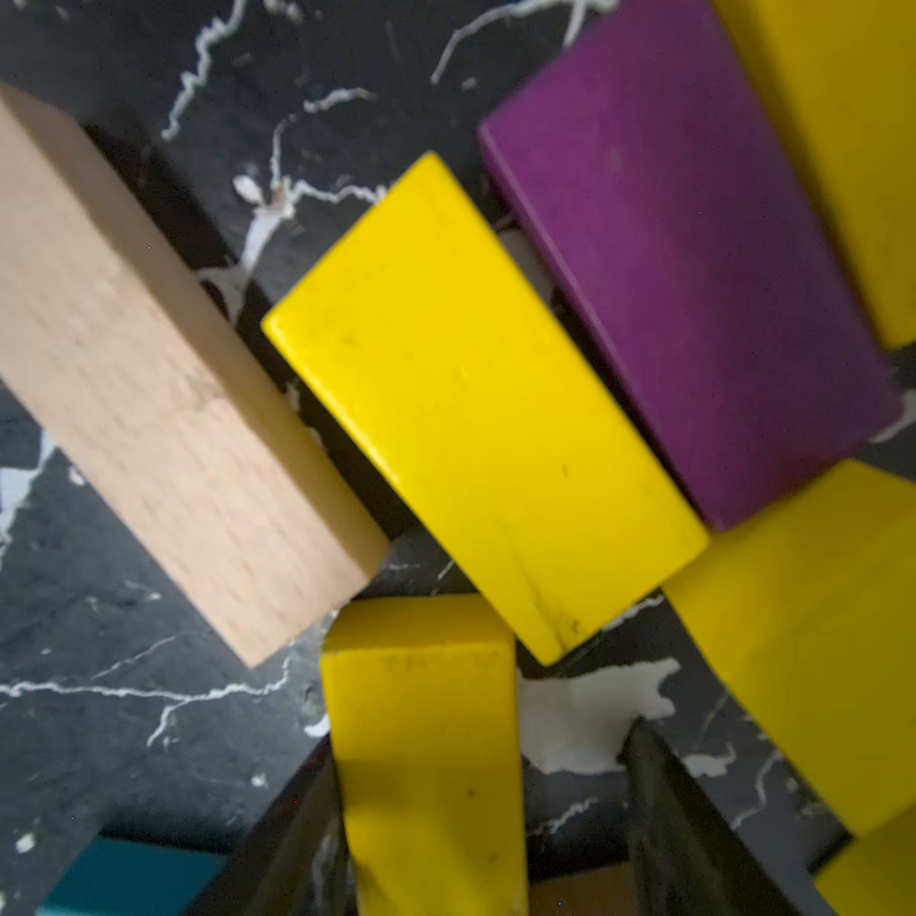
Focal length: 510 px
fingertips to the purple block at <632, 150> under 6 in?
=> Yes
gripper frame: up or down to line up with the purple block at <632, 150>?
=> Up
